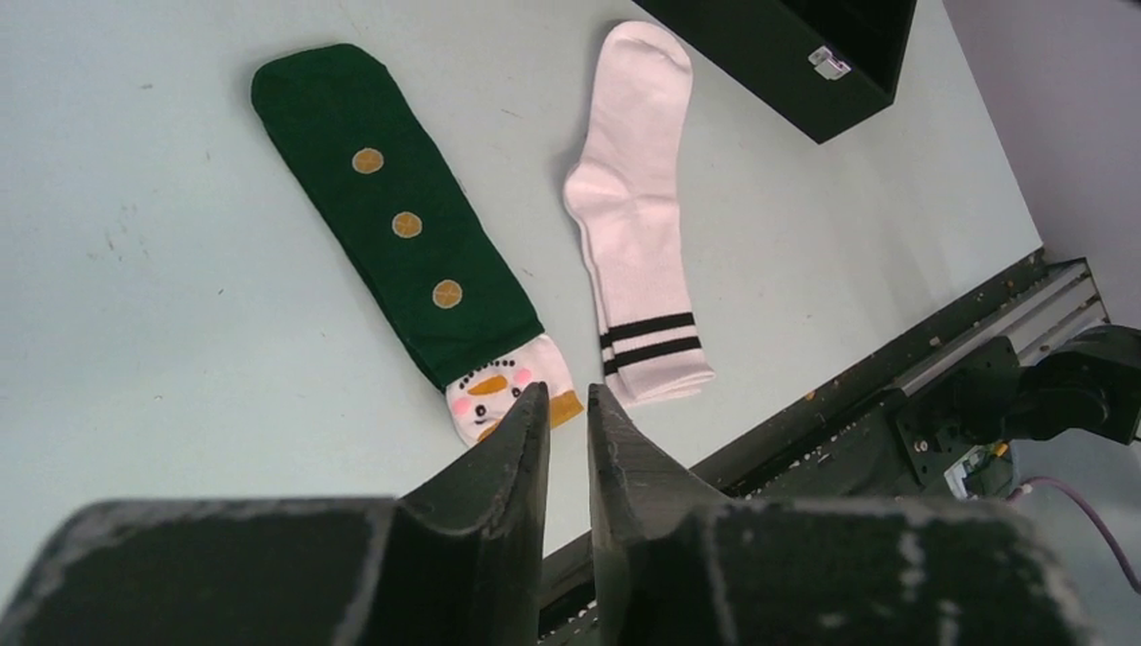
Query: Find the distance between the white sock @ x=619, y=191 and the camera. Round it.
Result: About 41 cm.
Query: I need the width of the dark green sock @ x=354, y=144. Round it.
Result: About 8 cm.
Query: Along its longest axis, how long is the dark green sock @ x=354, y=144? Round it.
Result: About 21 cm.
